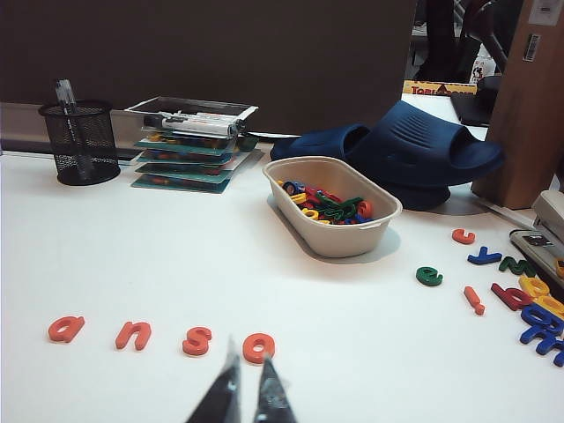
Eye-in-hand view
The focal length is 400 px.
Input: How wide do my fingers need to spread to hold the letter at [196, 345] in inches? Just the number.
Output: 0.7
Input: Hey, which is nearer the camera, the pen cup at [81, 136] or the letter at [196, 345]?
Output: letter
